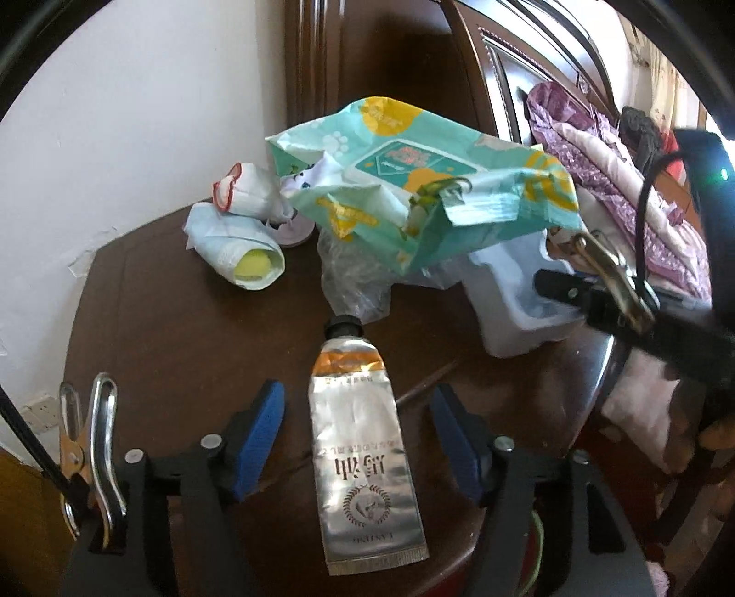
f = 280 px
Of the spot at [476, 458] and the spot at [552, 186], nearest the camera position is the spot at [476, 458].
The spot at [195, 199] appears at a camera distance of 298 mm.
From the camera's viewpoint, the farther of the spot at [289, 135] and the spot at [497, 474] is the spot at [289, 135].
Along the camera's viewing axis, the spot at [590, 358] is 142 mm out.
